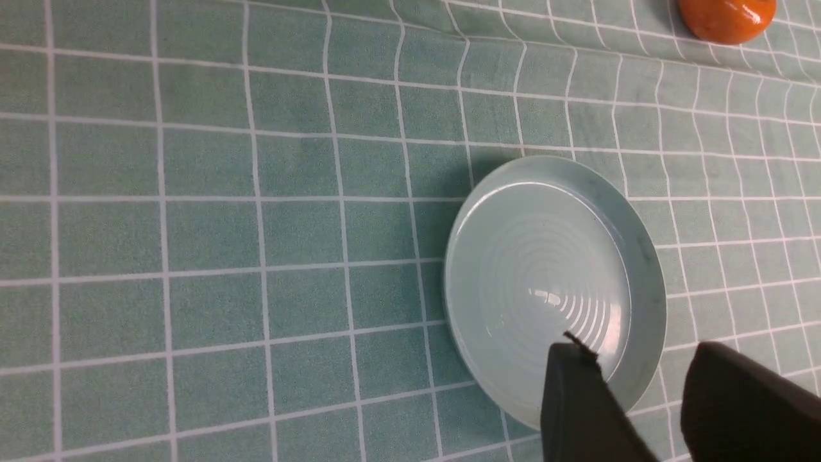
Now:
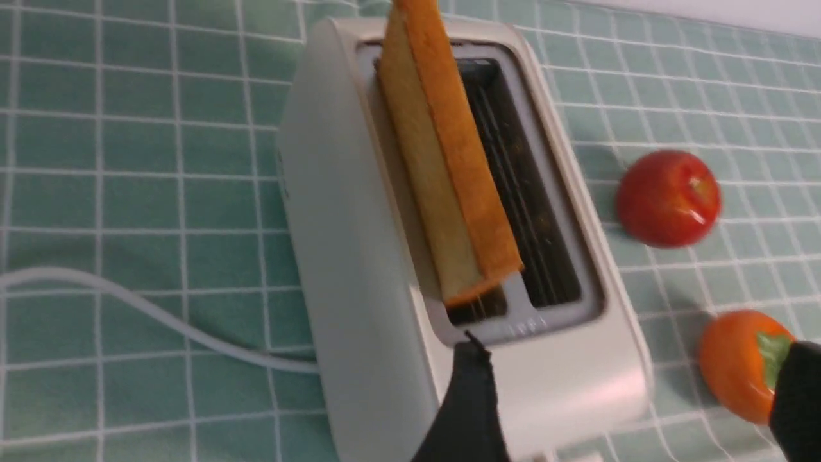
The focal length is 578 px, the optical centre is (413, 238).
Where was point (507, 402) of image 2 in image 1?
on the gripper
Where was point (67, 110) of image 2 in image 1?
out of view
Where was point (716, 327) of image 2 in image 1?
out of view
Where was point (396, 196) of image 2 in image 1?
out of view
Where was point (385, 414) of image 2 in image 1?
out of view
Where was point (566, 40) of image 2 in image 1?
out of view
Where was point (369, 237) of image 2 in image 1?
out of view
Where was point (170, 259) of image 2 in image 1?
out of view
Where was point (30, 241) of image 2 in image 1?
out of view
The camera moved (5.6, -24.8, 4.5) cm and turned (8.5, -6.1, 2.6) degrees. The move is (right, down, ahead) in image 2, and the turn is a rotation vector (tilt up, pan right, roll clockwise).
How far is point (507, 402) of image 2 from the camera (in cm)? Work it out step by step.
Match in image 1: it moves with the camera, so can't triangulate
Depth by eye ≈ 9.2 cm
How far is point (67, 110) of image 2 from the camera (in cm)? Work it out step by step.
Match in image 1: out of view, so can't triangulate
Depth by eye ≈ 38.2 cm
